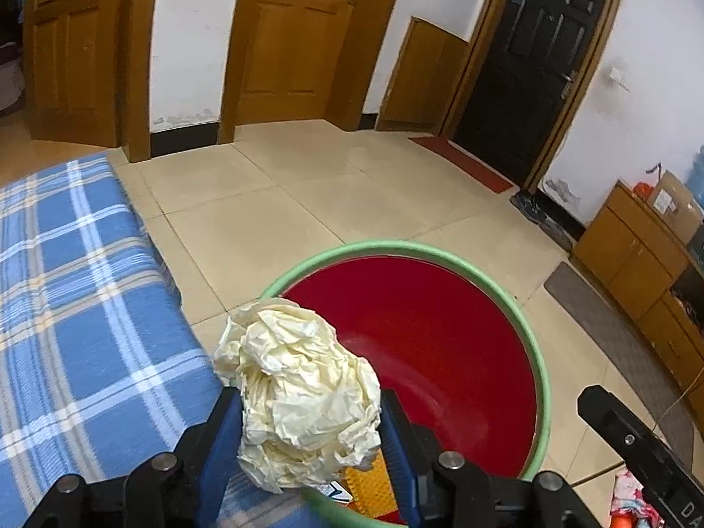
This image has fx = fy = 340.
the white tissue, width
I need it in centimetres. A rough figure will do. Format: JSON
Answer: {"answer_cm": 4}
